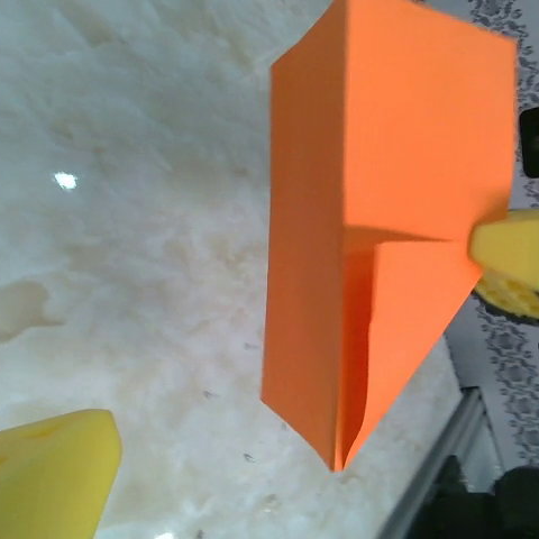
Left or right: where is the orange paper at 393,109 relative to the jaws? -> right
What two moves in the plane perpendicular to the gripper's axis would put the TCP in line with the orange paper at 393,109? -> right 2.0 cm, then up 5.5 cm
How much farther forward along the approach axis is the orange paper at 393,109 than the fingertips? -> 10.3 cm
